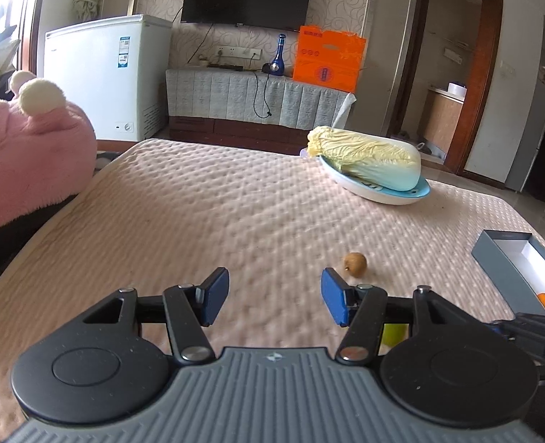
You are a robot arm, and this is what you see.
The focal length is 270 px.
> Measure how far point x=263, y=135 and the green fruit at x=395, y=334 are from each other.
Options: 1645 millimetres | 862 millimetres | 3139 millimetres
1645 millimetres
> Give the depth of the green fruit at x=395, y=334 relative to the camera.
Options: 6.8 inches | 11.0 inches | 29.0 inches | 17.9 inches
6.8 inches
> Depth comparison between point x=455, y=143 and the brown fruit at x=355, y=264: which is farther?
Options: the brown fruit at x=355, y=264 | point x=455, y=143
point x=455, y=143
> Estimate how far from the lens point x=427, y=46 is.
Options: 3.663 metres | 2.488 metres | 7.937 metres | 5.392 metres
2.488 metres
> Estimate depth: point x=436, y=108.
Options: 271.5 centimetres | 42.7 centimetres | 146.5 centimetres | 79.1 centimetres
271.5 centimetres
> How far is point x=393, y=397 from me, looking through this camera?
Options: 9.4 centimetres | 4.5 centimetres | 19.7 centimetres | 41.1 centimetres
4.5 centimetres
